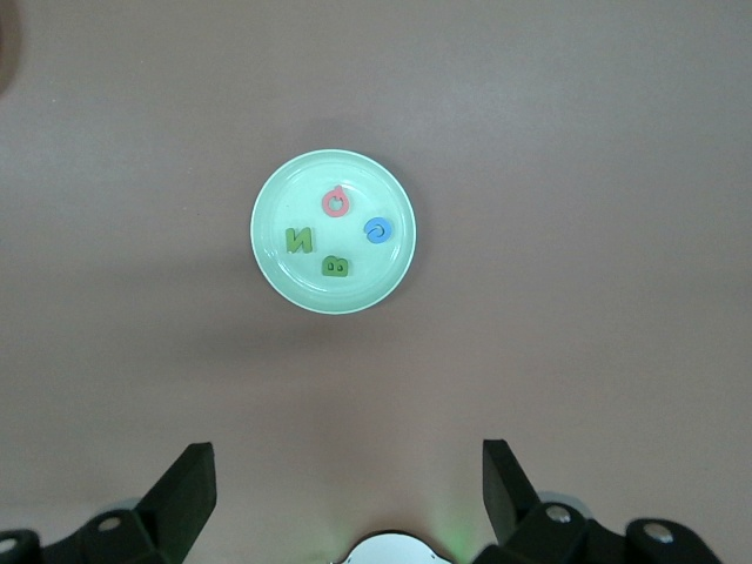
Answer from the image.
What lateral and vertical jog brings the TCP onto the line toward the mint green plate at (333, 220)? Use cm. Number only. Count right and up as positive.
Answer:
-4.2, +9.1
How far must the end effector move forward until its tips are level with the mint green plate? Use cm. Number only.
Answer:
41.1
